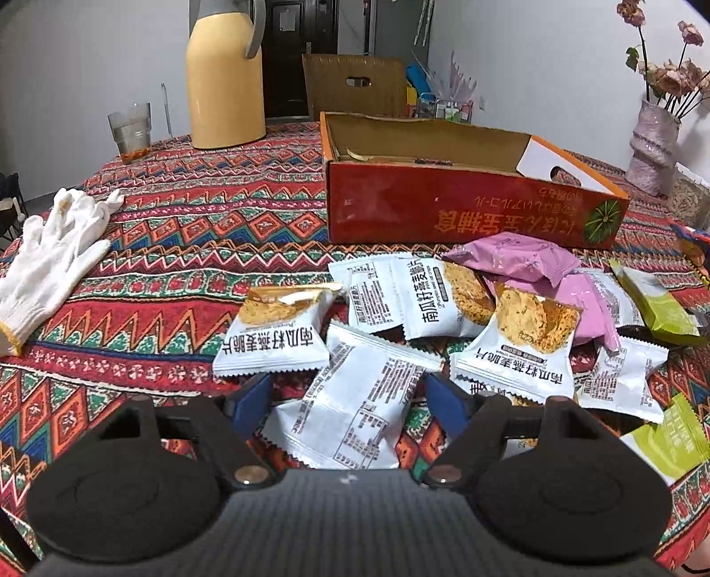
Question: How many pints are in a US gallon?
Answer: 8 pints

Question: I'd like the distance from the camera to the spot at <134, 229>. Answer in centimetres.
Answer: 28.8

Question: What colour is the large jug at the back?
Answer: Pale yellow

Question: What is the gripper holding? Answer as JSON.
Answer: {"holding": null}

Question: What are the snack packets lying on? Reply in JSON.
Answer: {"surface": "table with a red patterned tablecloth"}

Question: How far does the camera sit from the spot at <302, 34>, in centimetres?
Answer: 344.7

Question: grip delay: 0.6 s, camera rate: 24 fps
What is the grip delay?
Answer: The grip delay is 0.6 s.

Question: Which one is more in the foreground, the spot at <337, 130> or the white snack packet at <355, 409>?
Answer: white snack packet at <355, 409>

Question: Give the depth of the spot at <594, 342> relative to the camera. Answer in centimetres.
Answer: 17.9

